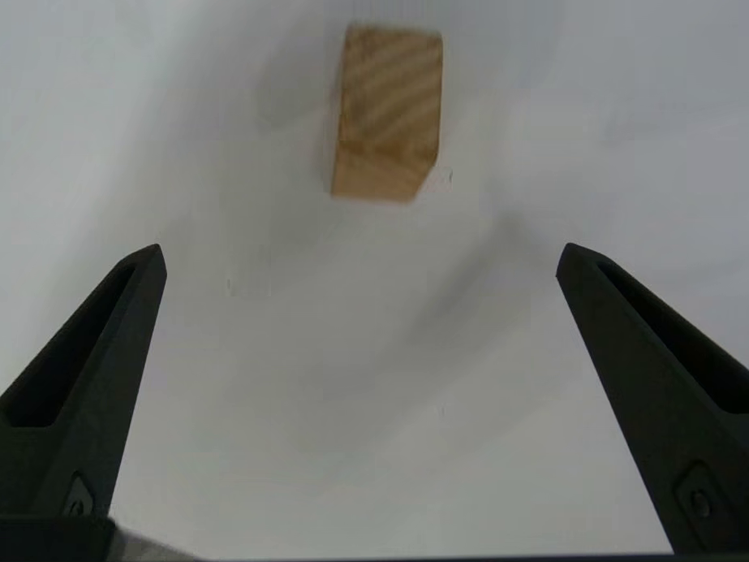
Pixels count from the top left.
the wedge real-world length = 5 centimeters.
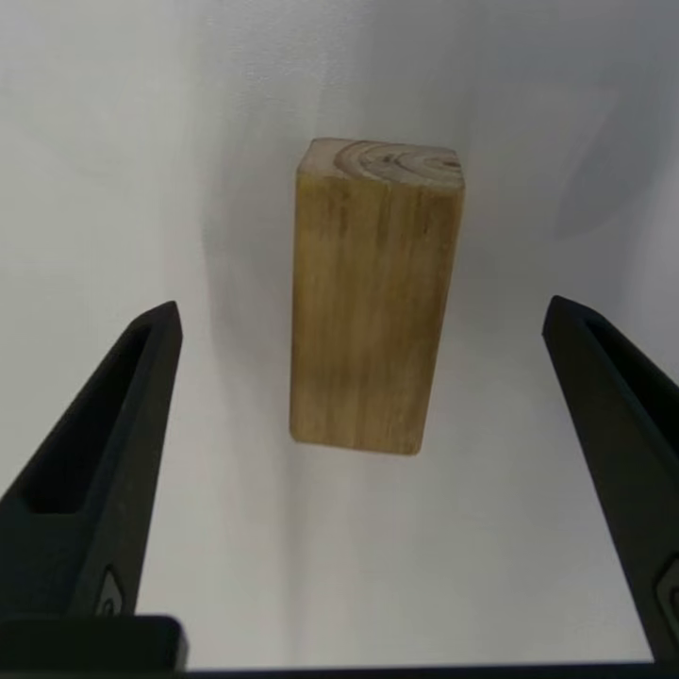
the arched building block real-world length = 6 centimeters.
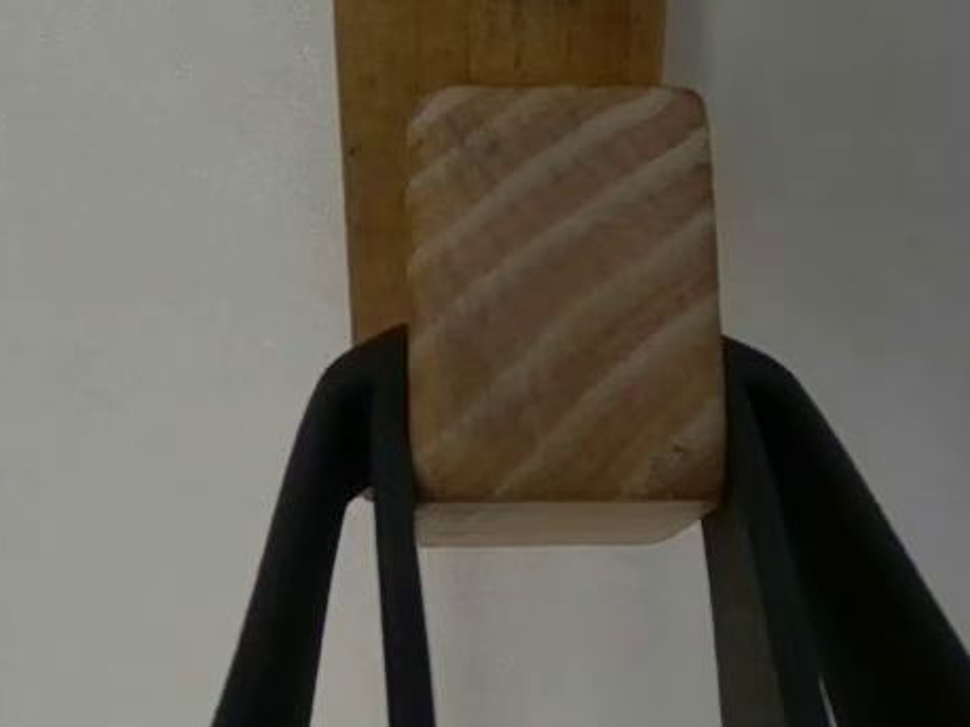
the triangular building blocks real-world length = 3 centimeters.
